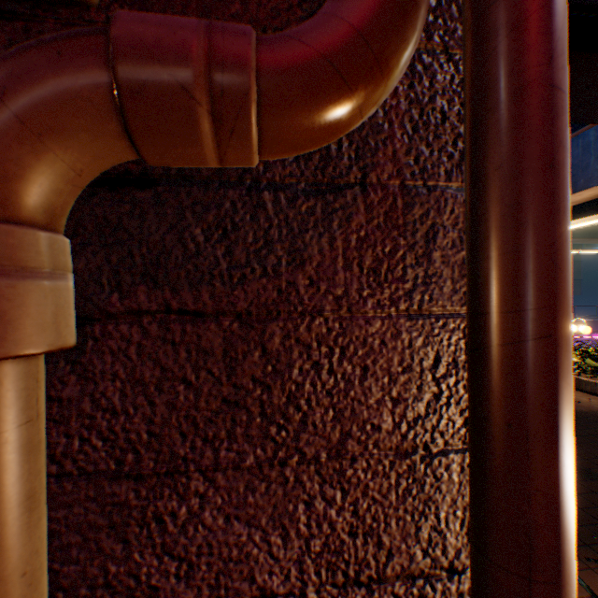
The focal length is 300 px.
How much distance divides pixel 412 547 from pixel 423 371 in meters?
0.53

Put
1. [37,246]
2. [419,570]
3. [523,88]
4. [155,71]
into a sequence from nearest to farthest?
[155,71] → [37,246] → [523,88] → [419,570]

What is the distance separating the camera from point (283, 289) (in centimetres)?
86

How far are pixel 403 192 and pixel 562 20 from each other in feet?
1.43

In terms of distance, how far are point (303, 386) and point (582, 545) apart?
528 cm

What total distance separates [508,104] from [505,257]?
0.31m

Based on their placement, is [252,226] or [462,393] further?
[462,393]

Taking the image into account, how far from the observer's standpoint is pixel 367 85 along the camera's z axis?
59 cm

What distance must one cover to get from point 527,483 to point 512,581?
208 mm

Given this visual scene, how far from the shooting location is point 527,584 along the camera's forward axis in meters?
0.59

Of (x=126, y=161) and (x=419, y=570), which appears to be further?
(x=419, y=570)

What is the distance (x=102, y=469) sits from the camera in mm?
804

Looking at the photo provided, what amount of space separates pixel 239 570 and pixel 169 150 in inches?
42.9

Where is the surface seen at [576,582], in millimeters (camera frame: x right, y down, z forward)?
(2983, 3044, 3209)

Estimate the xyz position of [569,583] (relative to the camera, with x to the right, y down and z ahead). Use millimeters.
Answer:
(531, 558, 587)

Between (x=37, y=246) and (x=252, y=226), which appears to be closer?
(x=37, y=246)

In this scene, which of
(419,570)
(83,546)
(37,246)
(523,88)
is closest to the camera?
(37,246)

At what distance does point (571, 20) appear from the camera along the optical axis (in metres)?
5.62

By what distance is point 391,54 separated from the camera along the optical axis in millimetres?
588

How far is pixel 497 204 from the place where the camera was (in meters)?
0.62

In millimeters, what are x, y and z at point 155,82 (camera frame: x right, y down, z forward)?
(-242, -365, 505)

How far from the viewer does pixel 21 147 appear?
510mm

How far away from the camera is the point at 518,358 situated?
59cm
